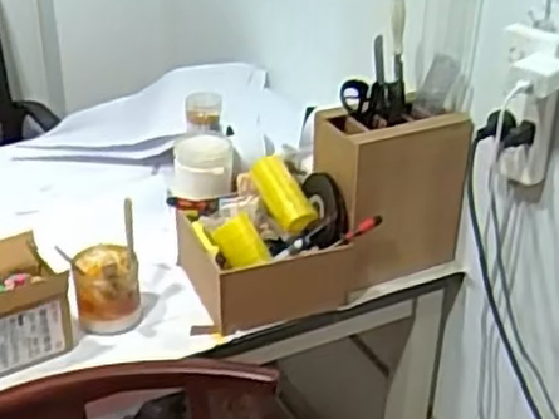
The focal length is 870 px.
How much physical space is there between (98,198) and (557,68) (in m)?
0.740

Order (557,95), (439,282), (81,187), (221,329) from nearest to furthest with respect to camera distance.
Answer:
(557,95)
(221,329)
(439,282)
(81,187)

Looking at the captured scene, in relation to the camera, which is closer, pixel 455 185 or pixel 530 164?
pixel 530 164

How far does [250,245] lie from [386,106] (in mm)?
255

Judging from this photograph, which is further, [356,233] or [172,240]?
[172,240]

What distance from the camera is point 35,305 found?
1.045 metres

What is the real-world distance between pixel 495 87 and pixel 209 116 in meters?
0.434

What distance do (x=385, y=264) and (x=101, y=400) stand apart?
0.414 m

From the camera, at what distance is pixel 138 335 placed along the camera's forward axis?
112.1 centimetres

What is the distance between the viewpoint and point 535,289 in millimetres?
1131

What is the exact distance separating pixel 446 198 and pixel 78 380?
588mm

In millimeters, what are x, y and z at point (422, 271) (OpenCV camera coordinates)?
(201, 87, 1215)

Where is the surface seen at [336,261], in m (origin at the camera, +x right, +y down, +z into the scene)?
(0.074, 0.068, 1.139)

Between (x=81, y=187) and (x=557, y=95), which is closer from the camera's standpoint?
(x=557, y=95)

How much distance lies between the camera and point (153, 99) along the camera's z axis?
1745 millimetres

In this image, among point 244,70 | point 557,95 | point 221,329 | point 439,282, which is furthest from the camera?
point 244,70

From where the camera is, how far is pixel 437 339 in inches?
50.56

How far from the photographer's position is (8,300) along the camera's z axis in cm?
104.0

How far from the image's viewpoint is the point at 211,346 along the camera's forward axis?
1103 millimetres

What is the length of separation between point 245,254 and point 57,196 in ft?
1.506

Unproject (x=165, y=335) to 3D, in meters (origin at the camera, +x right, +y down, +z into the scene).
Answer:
(-0.146, 0.162, 1.120)

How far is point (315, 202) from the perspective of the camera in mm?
1177

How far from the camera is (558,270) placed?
1.094 meters
